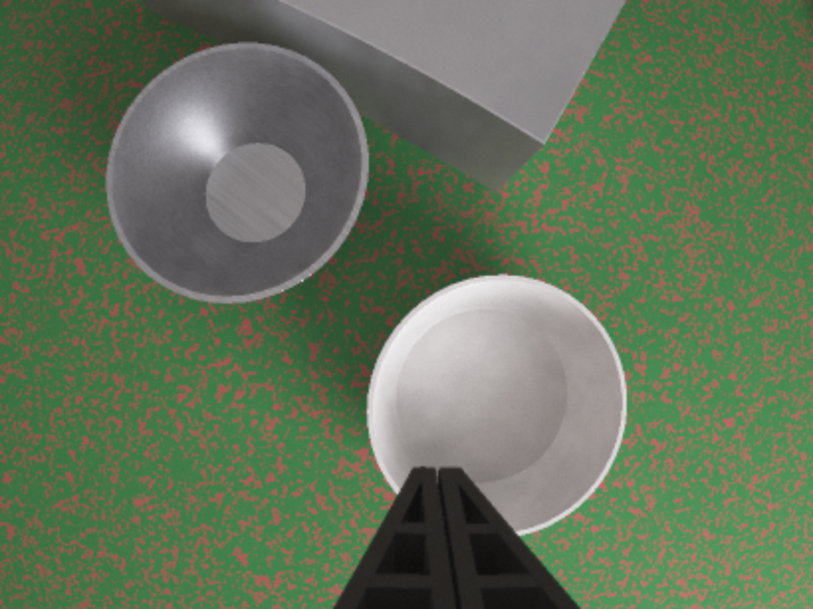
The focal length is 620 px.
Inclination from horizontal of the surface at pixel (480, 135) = 90°
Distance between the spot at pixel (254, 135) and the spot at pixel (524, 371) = 0.198 meters
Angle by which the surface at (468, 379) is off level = 0°
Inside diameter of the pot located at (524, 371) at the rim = 0.122 meters
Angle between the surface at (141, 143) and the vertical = 19°
